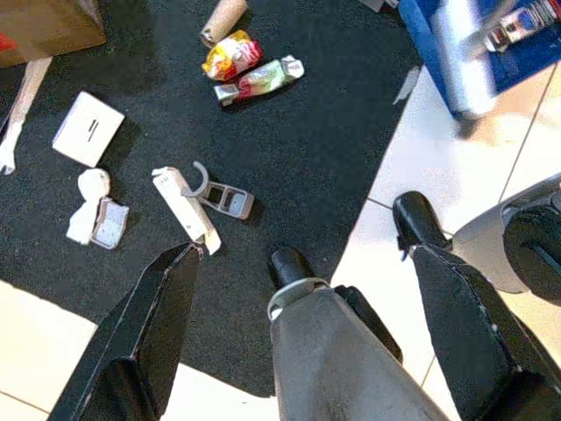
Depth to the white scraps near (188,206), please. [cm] Seen from the camera, the white scraps near (188,206) lies at a depth of 60.5cm.
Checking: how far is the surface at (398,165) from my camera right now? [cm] From where the picture was taken, the surface at (398,165) is about 64.4cm away.
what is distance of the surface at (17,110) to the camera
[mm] Along the camera's viewing axis, the surface at (17,110) is 630mm out.
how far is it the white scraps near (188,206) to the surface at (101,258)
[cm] The vector from the white scraps near (188,206) to the surface at (101,258) has a length of 19.2cm.
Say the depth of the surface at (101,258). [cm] From the viewpoint of this photo, the surface at (101,258) is 63.6cm away.
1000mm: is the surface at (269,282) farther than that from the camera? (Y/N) N
